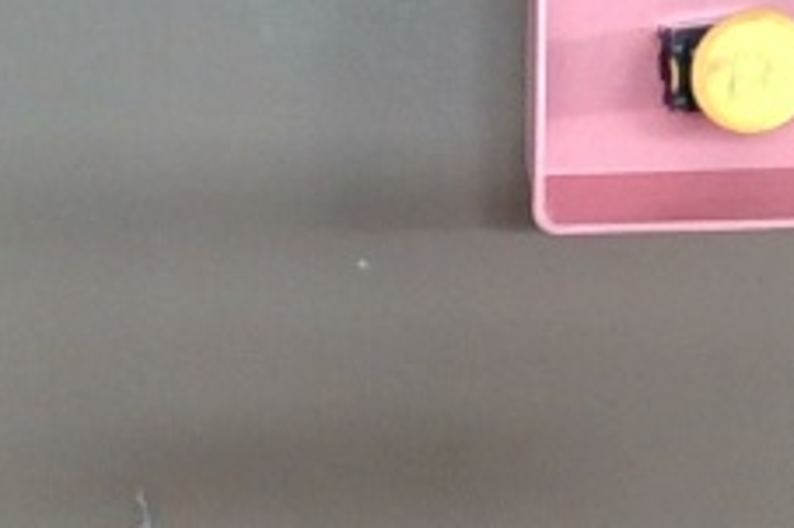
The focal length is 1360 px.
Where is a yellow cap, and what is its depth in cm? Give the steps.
Pixel: (753, 75)
Opposite edges: (755, 12), (755, 131)
Apparent size = 131 - 12 = 119 px
Physical size: about 3.7 cm
Distance from the camera = focal length * physical size / apparent size = 1360 * 3.7 / 119 = 42.3 cm
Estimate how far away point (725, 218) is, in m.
0.465
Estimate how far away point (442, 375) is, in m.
0.550
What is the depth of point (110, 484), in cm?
56.4
